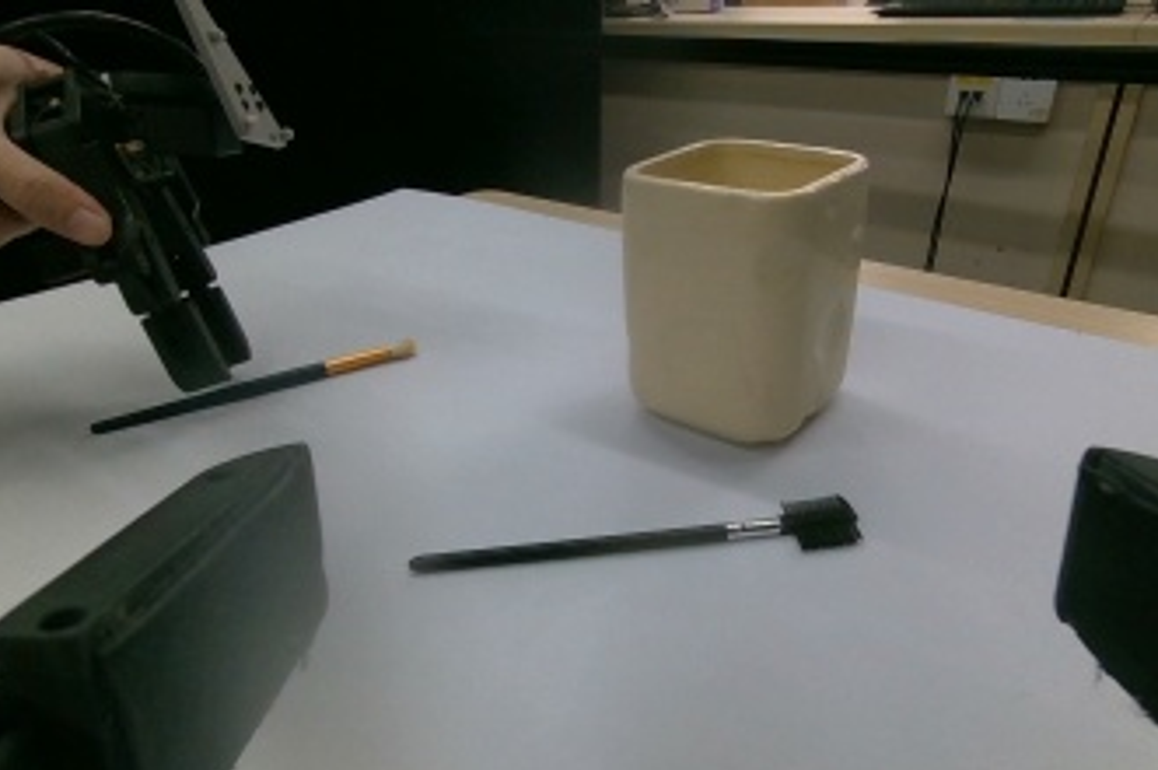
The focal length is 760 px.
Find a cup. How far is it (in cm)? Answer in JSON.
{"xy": [746, 208], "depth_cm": 27.0}
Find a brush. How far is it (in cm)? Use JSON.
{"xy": [816, 519], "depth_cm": 27.9}
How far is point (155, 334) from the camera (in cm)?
34.3
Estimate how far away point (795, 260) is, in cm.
28.0
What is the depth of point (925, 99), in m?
1.375
